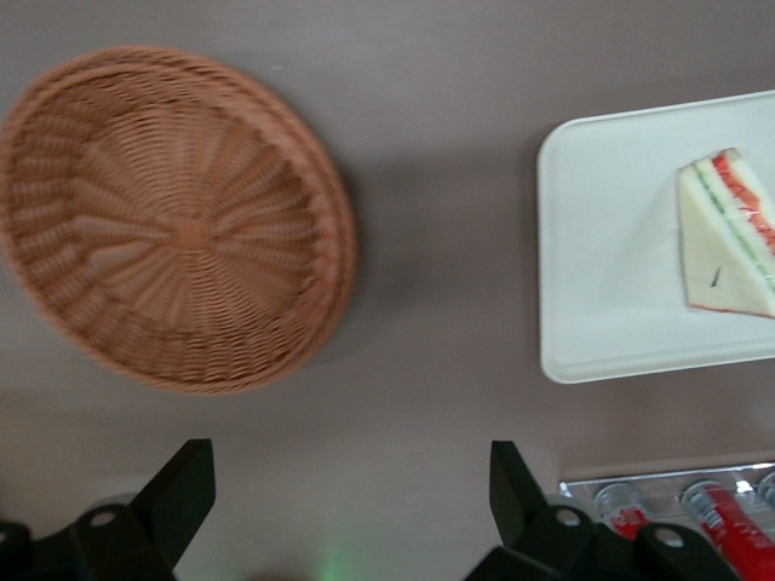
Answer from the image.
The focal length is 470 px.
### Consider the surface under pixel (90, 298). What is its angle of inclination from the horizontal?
~54 degrees

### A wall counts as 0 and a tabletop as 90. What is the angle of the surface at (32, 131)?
~30 degrees

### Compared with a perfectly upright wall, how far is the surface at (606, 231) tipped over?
~90 degrees

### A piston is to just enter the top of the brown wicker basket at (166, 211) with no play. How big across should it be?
~11 inches

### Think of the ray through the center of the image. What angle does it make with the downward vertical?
~24 degrees

